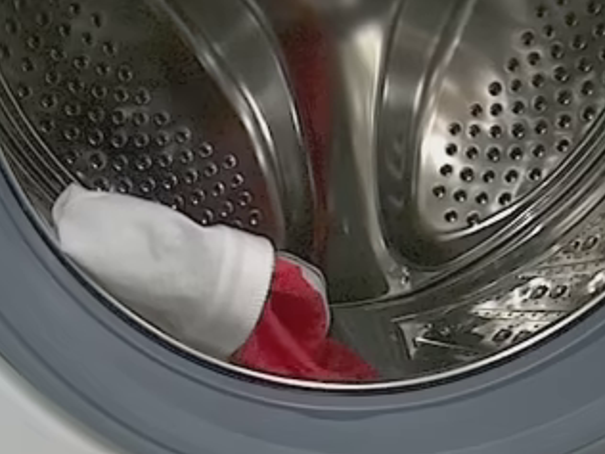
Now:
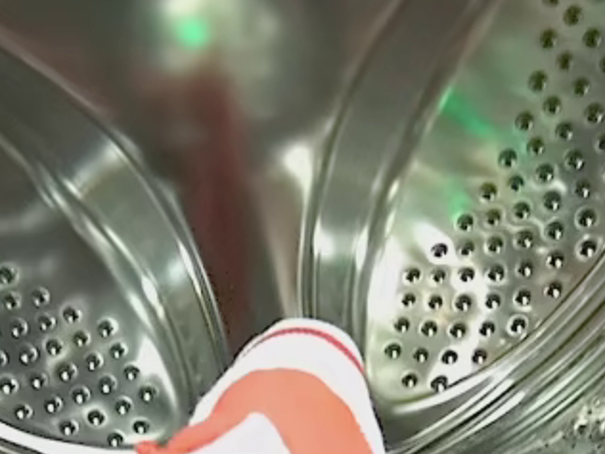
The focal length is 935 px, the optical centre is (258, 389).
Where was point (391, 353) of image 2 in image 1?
[438, 192]
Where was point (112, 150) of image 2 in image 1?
[250, 22]
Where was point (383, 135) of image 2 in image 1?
[434, 18]
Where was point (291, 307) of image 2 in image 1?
[361, 147]
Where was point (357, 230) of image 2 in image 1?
[414, 87]
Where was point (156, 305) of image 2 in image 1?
[268, 143]
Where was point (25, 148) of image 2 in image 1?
[187, 20]
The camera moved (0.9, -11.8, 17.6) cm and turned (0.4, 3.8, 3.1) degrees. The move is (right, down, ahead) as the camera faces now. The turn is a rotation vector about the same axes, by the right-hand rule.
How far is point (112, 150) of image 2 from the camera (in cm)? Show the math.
Match in image 1: (250, 22)
Lens distortion: small
Corrected for the turn = (250, 22) rotated by (-0.4, -3.8, -3.1) degrees = (168, 31)
Parallax in y = 31 − 150 = -119 px
Pixels from centre = 31 − 389 = -358 px
Depth = (focal length × move down − pixels from centre × move ahead) / parallax = (935 × (-11.8) − (-358) × 17.6) / (-119) = (-11033 − (-6300.8)) / (-119) = -4732.2 / (-119) = 39.8 cm
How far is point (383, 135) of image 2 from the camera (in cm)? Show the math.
Match in image 1: (434, 18)
Lens distortion: small
Corrected for the turn = (434, 18) rotated by (-0.4, -3.8, -3.1) degrees = (350, 22)
Parallax in y = 22 − 135 = -113 px
Pixels from centre = 22 − 389 = -367 px
Depth = (focal length × move down − pixels from centre × move ahead) / parallax = (935 × (-11.8) − (-367) × 17.6) / (-113) = (-11033 − (-6459.2)) / (-113) = -4573.8 / (-113) = 40.5 cm
